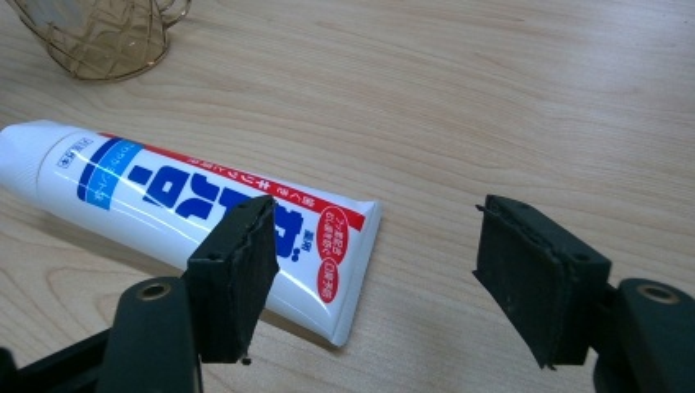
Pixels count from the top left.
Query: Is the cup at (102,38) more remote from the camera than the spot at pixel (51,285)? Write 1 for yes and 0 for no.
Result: 1
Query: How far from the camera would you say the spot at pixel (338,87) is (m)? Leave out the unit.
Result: 0.218
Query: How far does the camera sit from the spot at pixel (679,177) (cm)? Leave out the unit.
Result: 17.1
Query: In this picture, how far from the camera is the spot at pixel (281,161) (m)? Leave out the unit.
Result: 0.182
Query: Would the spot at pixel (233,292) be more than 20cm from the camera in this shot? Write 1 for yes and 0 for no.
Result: 0
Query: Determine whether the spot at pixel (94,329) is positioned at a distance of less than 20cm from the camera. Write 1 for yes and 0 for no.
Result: 1
